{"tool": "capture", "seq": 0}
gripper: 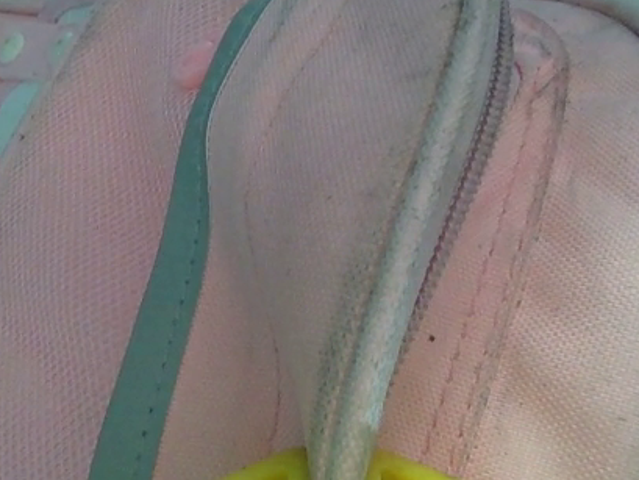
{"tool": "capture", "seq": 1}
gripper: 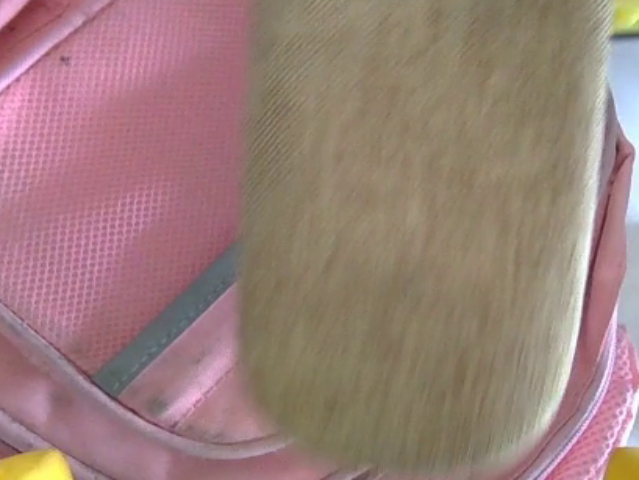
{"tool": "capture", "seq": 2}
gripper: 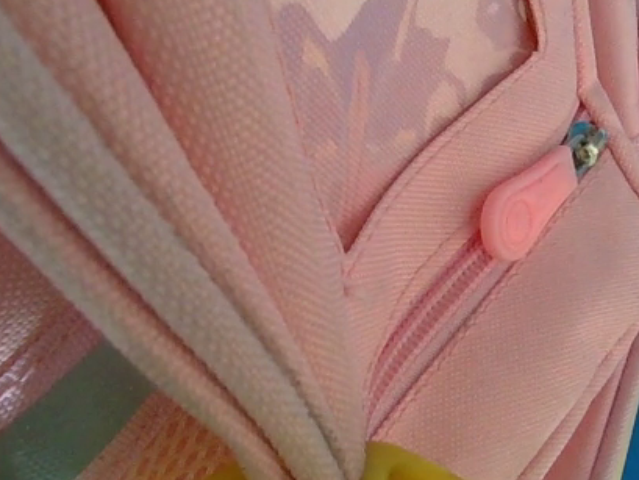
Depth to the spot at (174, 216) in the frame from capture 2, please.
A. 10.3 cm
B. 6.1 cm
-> B.
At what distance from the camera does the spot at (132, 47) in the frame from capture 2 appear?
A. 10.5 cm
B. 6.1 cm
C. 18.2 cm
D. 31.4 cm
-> B.
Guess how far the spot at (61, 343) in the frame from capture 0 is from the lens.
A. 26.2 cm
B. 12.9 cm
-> B.
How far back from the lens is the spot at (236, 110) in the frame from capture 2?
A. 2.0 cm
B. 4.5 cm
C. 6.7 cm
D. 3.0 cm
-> C.
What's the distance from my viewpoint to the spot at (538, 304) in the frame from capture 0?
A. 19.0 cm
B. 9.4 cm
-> B.
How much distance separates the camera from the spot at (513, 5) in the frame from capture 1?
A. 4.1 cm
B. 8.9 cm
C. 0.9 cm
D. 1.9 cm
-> B.
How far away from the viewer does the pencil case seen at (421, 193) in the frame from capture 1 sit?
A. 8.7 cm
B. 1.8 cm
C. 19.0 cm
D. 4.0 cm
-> A.
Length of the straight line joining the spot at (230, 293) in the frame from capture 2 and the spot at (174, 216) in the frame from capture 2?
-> 1.0 cm
